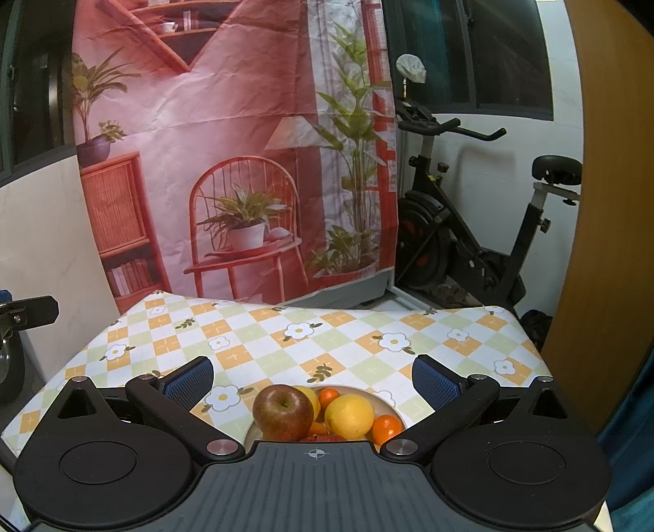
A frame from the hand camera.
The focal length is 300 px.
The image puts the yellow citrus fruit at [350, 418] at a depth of 320 millimetres.
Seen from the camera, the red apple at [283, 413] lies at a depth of 291 millimetres.
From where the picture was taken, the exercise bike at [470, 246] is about 1062 millimetres away.
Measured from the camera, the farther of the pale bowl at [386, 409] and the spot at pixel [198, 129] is the spot at pixel [198, 129].
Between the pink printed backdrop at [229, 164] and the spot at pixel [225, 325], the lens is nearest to the spot at pixel [225, 325].
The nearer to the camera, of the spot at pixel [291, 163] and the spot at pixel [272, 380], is the spot at pixel [272, 380].
